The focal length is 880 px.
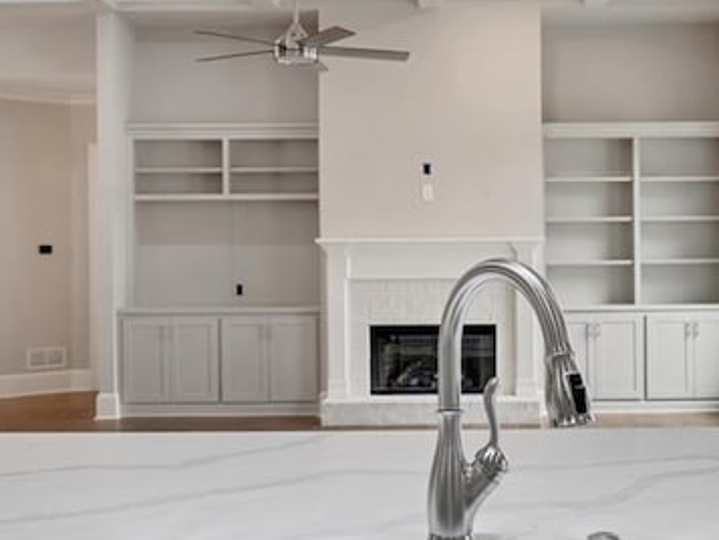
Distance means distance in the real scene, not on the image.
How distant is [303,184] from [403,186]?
3.55 feet

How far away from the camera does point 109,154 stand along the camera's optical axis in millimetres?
7051

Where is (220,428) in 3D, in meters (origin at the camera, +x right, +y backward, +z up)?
(-1.00, -6.59, -1.15)

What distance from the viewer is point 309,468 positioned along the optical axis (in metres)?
1.25

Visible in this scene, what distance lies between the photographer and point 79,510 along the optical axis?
1.07 metres

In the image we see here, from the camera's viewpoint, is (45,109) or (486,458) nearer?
(486,458)

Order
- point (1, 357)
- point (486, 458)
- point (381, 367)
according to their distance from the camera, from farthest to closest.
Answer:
point (1, 357) > point (381, 367) > point (486, 458)

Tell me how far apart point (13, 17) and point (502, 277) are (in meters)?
7.10

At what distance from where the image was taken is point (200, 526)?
0.99 metres

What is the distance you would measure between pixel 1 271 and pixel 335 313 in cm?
349

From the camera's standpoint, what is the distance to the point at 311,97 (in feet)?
23.7

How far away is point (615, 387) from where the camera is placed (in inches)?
259

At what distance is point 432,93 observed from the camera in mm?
6599

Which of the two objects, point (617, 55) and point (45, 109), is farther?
point (45, 109)

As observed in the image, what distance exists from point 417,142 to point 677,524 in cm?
579

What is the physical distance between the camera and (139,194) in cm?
739

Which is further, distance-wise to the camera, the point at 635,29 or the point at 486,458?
the point at 635,29

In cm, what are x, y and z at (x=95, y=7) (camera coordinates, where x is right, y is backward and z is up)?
(-194, -678, 196)

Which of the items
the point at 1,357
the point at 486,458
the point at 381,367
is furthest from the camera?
the point at 1,357

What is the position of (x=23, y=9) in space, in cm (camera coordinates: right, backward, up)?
(-251, -692, 197)

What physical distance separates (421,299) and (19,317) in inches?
157

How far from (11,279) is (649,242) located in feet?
18.5

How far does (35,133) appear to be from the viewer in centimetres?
845
